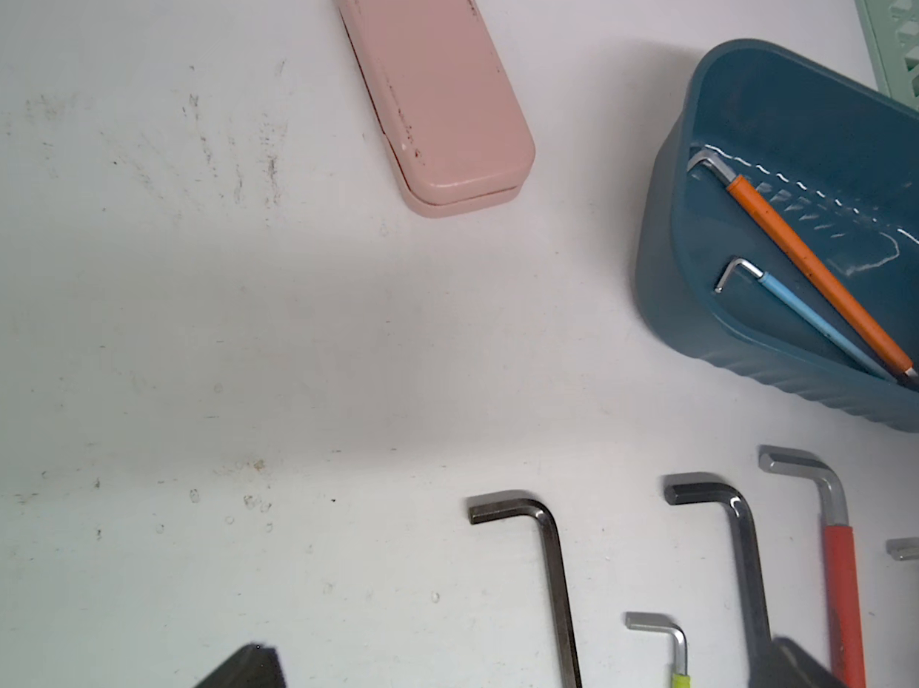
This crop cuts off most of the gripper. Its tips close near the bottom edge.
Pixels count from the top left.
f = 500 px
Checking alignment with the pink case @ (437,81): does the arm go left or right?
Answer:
Left
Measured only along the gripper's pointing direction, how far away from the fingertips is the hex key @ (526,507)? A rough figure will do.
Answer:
13cm
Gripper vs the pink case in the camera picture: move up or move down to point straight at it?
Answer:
Up
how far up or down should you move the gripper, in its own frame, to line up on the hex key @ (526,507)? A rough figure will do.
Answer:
Down by 7cm
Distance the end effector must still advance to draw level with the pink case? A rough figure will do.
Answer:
23cm
